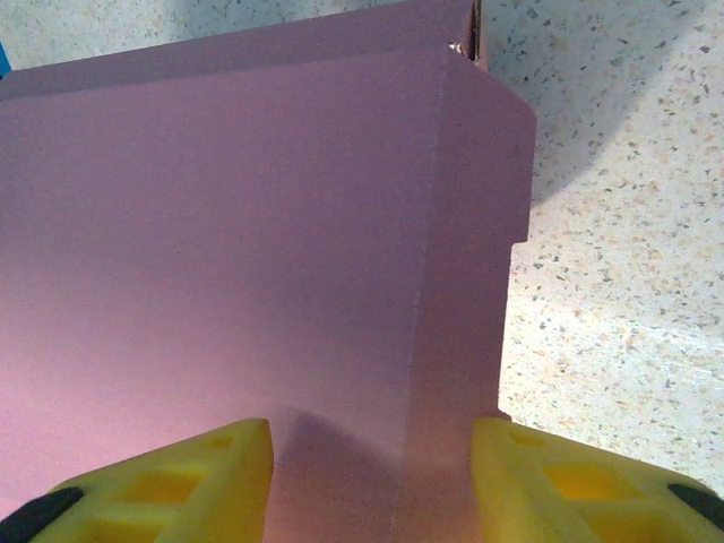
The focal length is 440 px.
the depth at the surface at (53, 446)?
13.4 cm
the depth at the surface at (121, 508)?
6.0 cm
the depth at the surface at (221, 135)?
11.9 cm
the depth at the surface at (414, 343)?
8.7 cm
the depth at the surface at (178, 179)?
12.4 cm
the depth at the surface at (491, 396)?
9.9 cm
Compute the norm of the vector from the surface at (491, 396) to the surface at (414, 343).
2.6 cm
